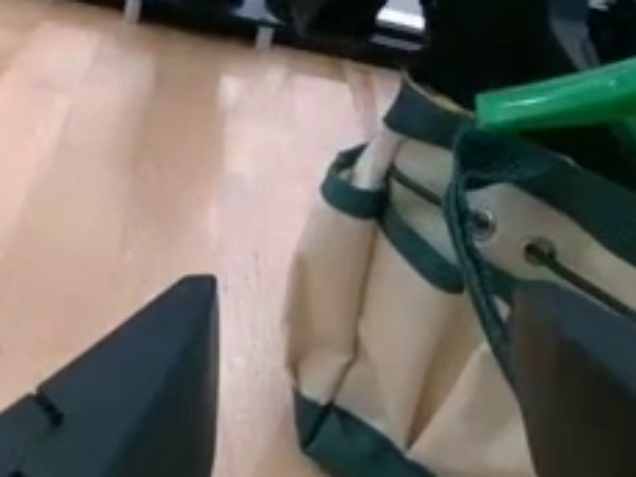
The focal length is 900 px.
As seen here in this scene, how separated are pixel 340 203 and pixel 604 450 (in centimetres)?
21.7

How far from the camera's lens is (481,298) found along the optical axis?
259 millimetres

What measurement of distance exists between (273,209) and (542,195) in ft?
0.82

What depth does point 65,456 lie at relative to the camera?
2.56 inches

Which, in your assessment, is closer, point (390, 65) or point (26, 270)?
point (26, 270)

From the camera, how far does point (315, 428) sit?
33.0 centimetres

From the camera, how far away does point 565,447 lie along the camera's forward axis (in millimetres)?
93

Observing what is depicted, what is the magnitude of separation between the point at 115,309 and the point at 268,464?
0.324ft

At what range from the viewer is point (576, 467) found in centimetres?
9.2

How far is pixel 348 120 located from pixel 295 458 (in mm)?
340

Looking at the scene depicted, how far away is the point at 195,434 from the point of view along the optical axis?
0.09 meters

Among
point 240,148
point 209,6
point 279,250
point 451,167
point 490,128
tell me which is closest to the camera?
point 490,128

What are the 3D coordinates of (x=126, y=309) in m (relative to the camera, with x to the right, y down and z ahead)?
(-0.080, 0.029, 0.376)

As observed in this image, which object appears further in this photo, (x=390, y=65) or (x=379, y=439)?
(x=390, y=65)

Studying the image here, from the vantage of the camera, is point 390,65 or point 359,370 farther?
point 390,65

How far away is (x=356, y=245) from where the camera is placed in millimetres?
300

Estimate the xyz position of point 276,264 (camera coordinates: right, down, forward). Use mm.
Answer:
(-20, 12, 438)

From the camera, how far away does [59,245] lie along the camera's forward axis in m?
0.40

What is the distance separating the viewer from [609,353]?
0.281 ft

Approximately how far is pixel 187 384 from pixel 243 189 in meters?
0.41

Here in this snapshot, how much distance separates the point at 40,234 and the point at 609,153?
25.8 centimetres

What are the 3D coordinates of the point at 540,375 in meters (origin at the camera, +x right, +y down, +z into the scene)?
(0.024, 0.015, 0.099)

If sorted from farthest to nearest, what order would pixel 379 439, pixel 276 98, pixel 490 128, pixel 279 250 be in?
pixel 276 98, pixel 279 250, pixel 379 439, pixel 490 128
